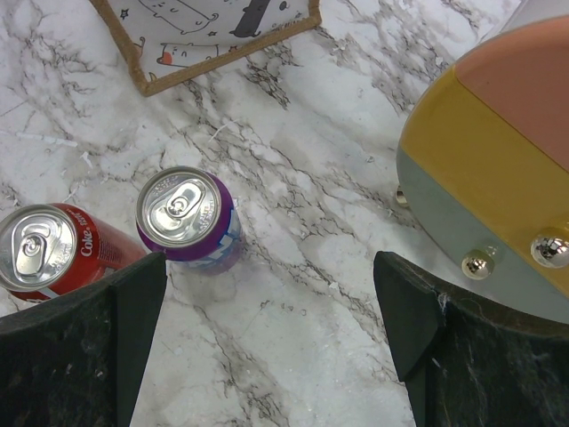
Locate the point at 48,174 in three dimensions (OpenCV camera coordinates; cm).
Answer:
(-23.5, -4.0, 34.3)

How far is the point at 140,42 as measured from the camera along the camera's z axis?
32.6 cm

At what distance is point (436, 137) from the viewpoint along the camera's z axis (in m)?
0.222

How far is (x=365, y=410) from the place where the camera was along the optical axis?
0.295 metres

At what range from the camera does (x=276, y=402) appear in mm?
294

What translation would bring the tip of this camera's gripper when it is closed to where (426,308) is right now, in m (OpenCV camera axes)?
(0.045, 0.007, -0.053)

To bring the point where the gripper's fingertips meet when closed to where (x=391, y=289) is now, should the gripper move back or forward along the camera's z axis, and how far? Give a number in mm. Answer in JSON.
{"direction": "back", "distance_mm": 23}

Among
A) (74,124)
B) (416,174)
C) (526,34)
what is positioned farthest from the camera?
(74,124)

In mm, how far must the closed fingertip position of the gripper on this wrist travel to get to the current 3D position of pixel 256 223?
188

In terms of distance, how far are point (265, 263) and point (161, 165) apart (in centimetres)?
14.3

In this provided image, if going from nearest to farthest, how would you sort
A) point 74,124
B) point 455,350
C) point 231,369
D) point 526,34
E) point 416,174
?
1. point 455,350
2. point 526,34
3. point 416,174
4. point 231,369
5. point 74,124

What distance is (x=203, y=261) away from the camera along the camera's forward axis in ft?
0.781

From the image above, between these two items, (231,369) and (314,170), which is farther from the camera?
(314,170)

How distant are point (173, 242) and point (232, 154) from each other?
0.160 meters

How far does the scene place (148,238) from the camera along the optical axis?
216mm

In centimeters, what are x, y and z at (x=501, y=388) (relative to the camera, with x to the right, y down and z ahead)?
(4.0, 3.2, 6.5)

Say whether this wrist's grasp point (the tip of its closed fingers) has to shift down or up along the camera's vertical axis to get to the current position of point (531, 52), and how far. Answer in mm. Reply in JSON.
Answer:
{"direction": "up", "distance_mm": 86}

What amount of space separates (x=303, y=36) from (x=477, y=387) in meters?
0.405

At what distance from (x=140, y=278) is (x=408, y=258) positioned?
0.270 m

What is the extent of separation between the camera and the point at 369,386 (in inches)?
11.82

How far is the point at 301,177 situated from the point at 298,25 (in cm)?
18.2

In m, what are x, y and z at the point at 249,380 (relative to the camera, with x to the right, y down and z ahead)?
(-0.032, 0.141, 0.299)

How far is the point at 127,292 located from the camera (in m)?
0.111

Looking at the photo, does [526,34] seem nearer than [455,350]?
No

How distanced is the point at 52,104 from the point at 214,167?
188mm

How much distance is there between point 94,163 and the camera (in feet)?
1.140

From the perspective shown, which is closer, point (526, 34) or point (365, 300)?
point (526, 34)
